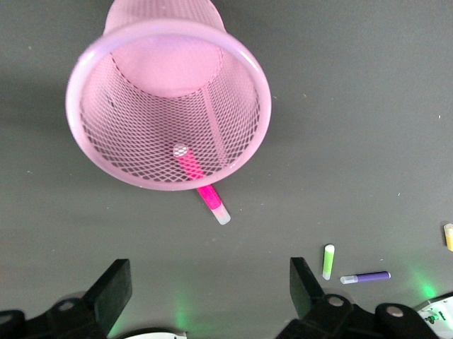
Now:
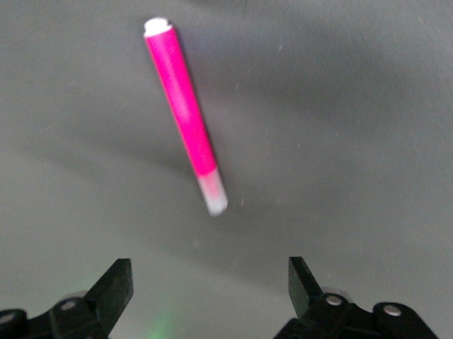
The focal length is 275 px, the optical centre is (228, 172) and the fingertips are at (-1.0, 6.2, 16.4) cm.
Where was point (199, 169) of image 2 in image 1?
[212, 208]
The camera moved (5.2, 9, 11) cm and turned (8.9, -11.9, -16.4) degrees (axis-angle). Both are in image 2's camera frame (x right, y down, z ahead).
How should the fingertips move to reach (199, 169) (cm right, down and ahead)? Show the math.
Match in image 1: (212, 208)
Lens distortion: small
Corrected for the turn = (212, 208) rotated by (-8.9, 11.9, 16.4) degrees = (253, 255)
Shift in y = 255 − 169 = 86 px
Pixels from centre = 255 − 172 = 83 px
Depth = (focal length × move down − pixels from centre × move ahead) / shift = (275 × 9 − 83 × 11) / 86 = (2475 − 913) / 86 = 1562 / 86 = 18.2 cm
Right of the camera = (x − centre x) × depth / focal length = (199 − 228) × 18.2 / 275 = -1.9 cm
Down from the camera = (y − centre y) × depth / focal length = (169 − 172) × 18.2 / 275 = -0.2 cm
Offset = (right, down, depth) − fingertips = (-1.9, -0.2, 18.2) − (-1.0, 6.2, 16.4) = (-0.9, -6.4, 1.8) cm
Between the fingers? no
